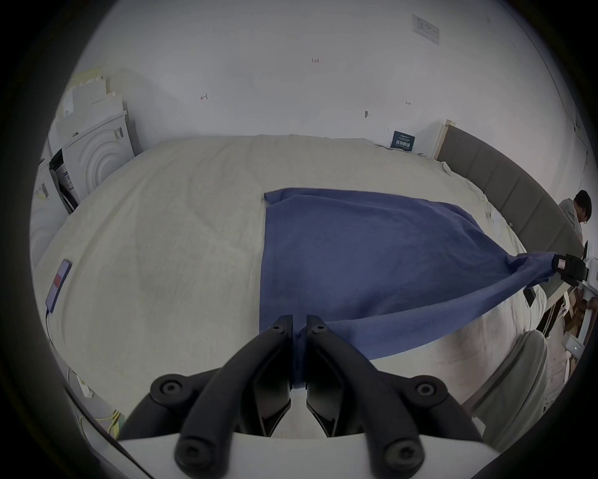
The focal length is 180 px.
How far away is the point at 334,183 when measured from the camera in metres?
0.467

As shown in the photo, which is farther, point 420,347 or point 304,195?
point 304,195

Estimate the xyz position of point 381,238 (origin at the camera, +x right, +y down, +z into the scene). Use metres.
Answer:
(0.154, -0.004, 0.311)

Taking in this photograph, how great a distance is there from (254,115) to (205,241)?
3.070ft

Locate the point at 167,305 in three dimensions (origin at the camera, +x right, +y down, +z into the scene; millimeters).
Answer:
(-199, 99, 206)

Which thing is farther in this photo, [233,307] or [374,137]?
[374,137]

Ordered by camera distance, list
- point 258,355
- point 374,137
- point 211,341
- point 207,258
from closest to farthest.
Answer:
1. point 258,355
2. point 211,341
3. point 207,258
4. point 374,137

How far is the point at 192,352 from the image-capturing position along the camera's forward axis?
170 mm

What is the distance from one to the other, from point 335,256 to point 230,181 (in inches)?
13.69

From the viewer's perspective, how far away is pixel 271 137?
82.0cm

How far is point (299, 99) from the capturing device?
802 mm

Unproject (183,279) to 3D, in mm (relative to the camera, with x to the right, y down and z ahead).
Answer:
(-185, 63, 240)

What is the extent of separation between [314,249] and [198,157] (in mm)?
622

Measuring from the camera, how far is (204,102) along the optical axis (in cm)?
75.5

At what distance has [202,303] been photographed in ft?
0.720

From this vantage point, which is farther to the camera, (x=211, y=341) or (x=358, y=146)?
(x=358, y=146)

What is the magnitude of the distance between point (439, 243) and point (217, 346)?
1.503 feet

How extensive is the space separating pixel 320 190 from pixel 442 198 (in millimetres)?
488

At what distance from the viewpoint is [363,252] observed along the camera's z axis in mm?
285

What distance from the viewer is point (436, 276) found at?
25.7cm

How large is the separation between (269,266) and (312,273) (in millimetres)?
68

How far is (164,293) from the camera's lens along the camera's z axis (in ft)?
0.713

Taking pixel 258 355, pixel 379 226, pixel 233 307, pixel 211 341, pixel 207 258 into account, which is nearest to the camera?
pixel 258 355
